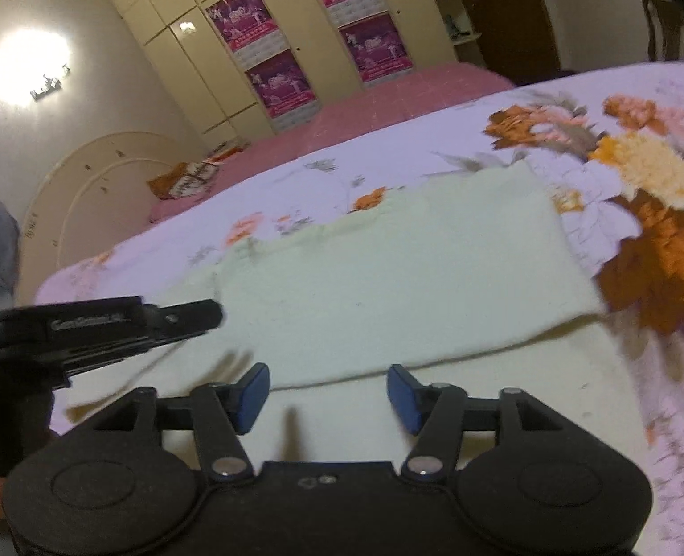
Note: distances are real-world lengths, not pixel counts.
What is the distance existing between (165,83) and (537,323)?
2803mm

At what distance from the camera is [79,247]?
116.2cm

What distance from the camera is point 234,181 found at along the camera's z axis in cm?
161.1

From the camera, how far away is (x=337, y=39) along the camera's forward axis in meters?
1.898

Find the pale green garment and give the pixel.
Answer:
(381, 280)

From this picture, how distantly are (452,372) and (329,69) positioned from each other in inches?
96.41

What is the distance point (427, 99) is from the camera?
1.238 meters

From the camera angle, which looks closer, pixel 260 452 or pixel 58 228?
pixel 260 452

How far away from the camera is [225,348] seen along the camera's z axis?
9.08 inches

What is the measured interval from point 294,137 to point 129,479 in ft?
5.967

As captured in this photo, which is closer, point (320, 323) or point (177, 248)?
point (320, 323)

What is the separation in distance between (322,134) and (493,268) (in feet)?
4.423

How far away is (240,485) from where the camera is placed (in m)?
0.050

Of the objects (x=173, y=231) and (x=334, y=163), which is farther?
(x=173, y=231)

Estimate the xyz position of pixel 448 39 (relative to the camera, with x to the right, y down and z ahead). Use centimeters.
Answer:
(77.4, -173.7, 186.9)

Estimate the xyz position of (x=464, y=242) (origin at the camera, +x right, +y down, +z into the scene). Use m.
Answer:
(0.079, -0.024, 0.205)

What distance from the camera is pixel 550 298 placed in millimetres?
146

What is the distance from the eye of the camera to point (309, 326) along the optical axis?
211mm

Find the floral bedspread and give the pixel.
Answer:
(626, 177)
